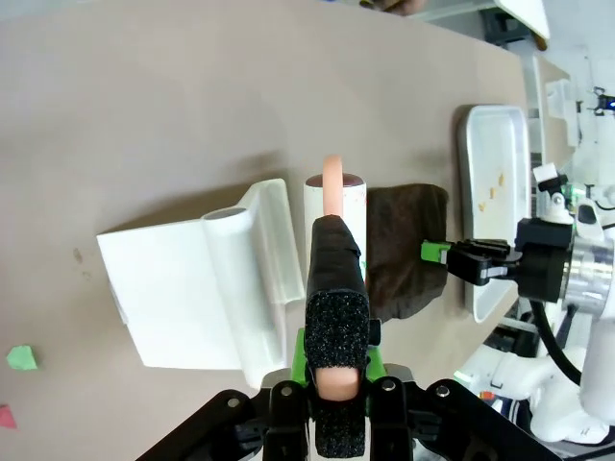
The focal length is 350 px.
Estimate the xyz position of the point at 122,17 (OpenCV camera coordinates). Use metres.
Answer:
(-0.129, -0.152, 0.184)

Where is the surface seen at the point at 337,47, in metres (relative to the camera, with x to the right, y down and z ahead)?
(0.029, -0.183, 0.305)

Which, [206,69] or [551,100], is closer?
[206,69]

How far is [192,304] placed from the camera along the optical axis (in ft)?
0.67

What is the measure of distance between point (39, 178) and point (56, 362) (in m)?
0.13

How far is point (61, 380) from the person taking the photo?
0.19 meters

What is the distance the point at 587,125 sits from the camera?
229.0 centimetres

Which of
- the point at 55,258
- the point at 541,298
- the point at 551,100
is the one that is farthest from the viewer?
the point at 551,100

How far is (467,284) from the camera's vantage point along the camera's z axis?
522 mm

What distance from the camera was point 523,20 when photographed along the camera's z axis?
0.70m

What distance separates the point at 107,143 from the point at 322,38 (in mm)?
214

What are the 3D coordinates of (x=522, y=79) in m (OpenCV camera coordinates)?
(0.508, -0.371, 0.656)

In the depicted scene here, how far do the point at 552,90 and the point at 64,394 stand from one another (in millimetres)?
2141

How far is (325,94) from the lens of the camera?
0.996 feet

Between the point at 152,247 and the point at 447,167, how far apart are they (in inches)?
15.70

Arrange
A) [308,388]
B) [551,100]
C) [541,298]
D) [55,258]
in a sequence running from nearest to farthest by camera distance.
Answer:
[308,388] → [55,258] → [541,298] → [551,100]

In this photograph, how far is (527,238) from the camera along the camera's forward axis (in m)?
0.32

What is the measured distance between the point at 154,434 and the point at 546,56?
3.70 metres

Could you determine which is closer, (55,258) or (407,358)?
(55,258)

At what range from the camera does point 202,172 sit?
0.799 feet

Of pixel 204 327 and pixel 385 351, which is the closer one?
pixel 204 327

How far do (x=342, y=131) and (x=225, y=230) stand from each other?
0.649 feet

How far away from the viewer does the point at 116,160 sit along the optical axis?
203mm
